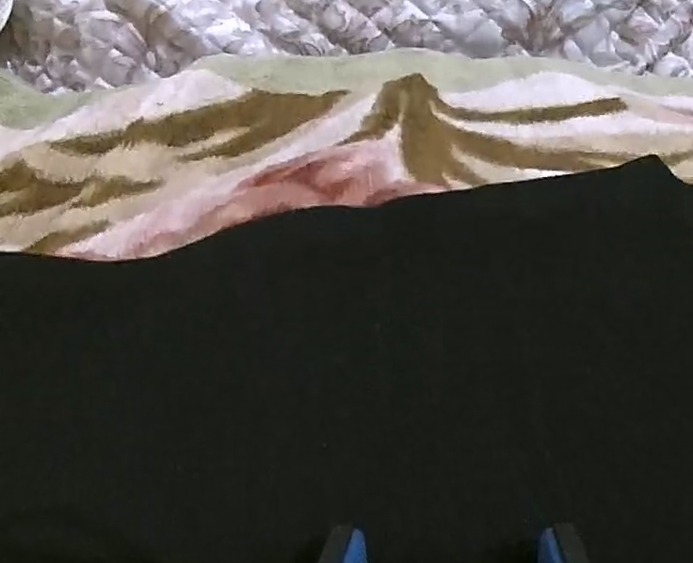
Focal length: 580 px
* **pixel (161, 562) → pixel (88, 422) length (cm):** 5.3
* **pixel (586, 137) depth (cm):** 30.7
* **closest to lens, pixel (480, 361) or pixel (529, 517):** pixel (529, 517)
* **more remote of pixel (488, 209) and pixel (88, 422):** pixel (488, 209)
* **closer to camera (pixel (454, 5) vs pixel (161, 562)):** pixel (161, 562)
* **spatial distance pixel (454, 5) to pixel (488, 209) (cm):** 29.5
